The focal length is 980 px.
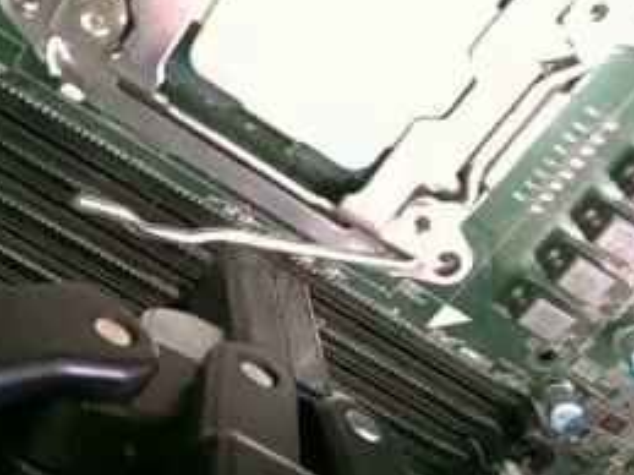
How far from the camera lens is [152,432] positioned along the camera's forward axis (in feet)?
0.353

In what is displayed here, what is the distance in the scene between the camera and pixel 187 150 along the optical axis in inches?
7.21

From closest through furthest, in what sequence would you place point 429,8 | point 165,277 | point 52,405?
point 52,405 < point 429,8 < point 165,277

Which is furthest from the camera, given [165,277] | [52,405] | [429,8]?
[165,277]

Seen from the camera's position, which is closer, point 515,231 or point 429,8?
point 429,8

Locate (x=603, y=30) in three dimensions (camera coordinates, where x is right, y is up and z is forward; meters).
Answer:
(0.048, 0.034, 0.178)

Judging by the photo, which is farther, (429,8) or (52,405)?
(429,8)

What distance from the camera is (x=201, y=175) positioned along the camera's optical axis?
0.186 meters

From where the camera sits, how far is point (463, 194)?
0.619 ft

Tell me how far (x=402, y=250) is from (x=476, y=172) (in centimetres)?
2.0

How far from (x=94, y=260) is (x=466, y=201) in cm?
7.2

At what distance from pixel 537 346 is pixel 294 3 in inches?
3.52

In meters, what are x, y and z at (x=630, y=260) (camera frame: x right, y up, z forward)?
(0.059, -0.005, 0.195)

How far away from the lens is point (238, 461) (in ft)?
0.306

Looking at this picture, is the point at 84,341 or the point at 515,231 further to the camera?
the point at 515,231

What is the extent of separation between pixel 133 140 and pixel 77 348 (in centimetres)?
8.5

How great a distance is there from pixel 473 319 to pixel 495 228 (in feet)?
0.067

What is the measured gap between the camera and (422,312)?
20.4 centimetres

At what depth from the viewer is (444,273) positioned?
0.200 metres

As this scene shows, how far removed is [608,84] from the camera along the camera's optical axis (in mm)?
187

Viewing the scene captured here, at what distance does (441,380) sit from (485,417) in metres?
0.014

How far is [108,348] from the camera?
10.7 centimetres

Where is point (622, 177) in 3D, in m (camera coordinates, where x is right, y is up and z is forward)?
(0.057, 0.010, 0.195)
